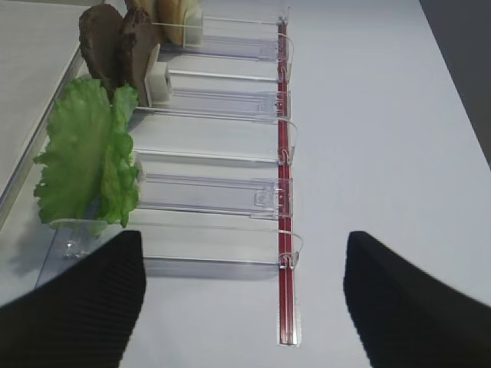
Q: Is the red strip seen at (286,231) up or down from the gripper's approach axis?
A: down
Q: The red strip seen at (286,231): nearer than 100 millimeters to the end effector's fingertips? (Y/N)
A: N
